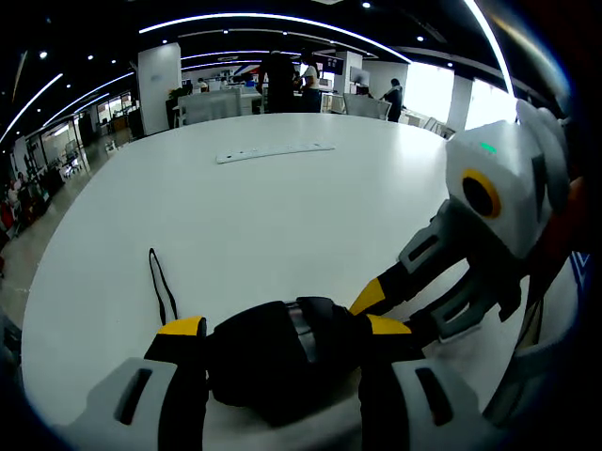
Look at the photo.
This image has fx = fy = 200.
[request] Estimate depth: the spot at pixel (x=249, y=120).
(A) 54 inches (B) 30 inches
[reply] B
[request] Could you estimate how far the spot at pixel (x=308, y=164) is from the camera?
(A) 52 inches (B) 23 inches (C) 35 inches (D) 15 inches
[reply] D
[request] Give me the depth of the spot at pixel (x=327, y=177).
(A) 14 inches (B) 24 inches
[reply] A
[request] So which is further, the black tape measure seen at (x=277, y=361) or the spot at pixel (x=412, y=175)?
(A) the black tape measure seen at (x=277, y=361) (B) the spot at pixel (x=412, y=175)
[reply] B
[request] How far off is the spot at pixel (x=417, y=91) from whoever took this picture?
(A) 303 inches (B) 640 inches (C) 143 inches (D) 1354 inches
[reply] C
[request] Compute the depth of the spot at pixel (x=411, y=208) in camera coordinates.
(A) 8 inches (B) 12 inches
[reply] B
[request] Find the depth of the spot at pixel (x=228, y=277).
(A) 7 inches (B) 15 inches
[reply] A
[request] Tell me the distance between the spot at pixel (x=249, y=120) and the black tape measure seen at (x=277, y=361).
(A) 18 inches (B) 35 inches
[reply] B
